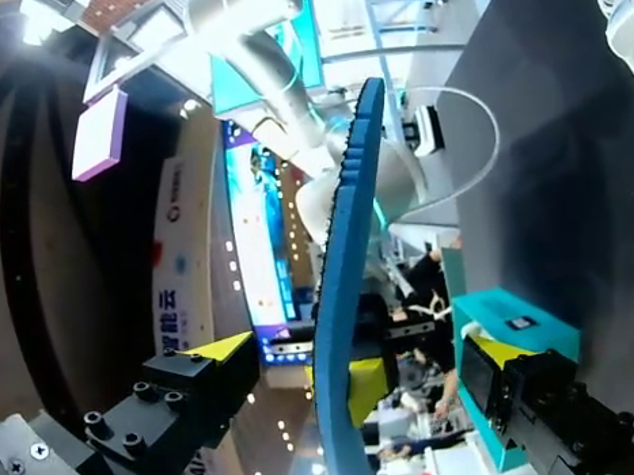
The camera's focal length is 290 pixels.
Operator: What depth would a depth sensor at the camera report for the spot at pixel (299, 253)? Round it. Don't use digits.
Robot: Six hundred twenty-one centimetres.
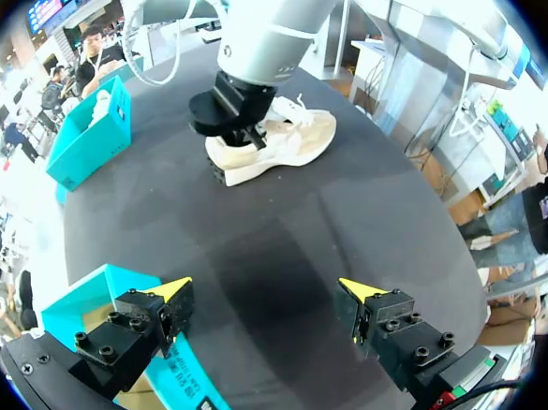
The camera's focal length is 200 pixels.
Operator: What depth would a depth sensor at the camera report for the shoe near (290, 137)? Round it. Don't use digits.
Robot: Thirty-six centimetres.
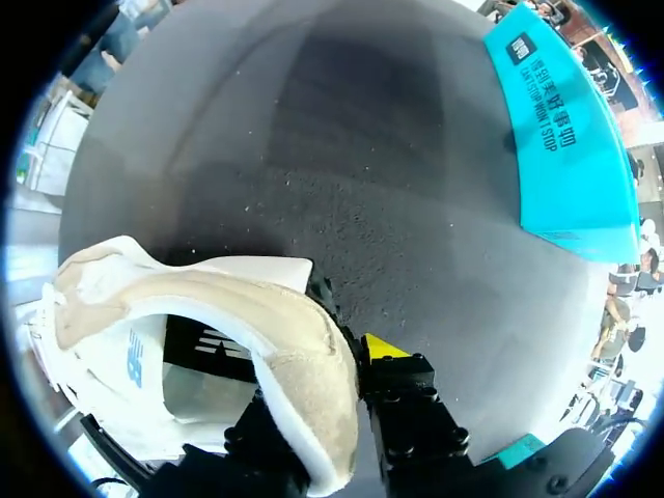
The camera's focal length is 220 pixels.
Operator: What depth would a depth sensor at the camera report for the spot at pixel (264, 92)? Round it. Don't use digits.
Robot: Fourteen centimetres.
